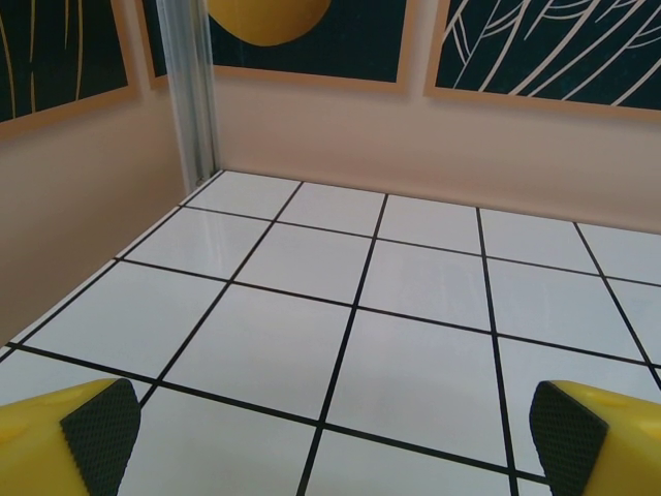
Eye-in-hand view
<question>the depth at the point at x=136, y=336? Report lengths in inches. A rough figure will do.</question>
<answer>about 11 inches</answer>
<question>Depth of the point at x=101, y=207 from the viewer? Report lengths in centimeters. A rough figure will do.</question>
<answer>about 38 centimeters</answer>
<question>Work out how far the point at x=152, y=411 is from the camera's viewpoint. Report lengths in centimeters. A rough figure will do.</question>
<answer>about 22 centimeters</answer>
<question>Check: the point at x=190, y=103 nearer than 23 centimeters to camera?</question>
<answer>no</answer>
